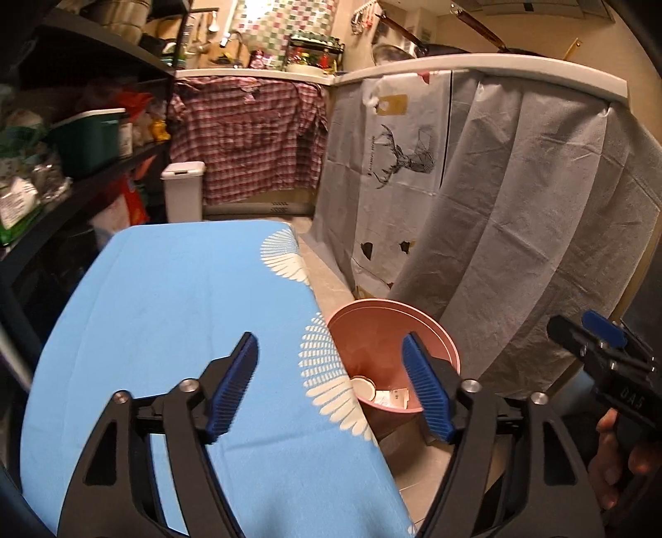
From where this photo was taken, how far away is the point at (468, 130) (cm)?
Approximately 39.4 cm.
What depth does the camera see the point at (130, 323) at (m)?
Around 0.287 m.
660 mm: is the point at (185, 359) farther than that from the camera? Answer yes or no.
no
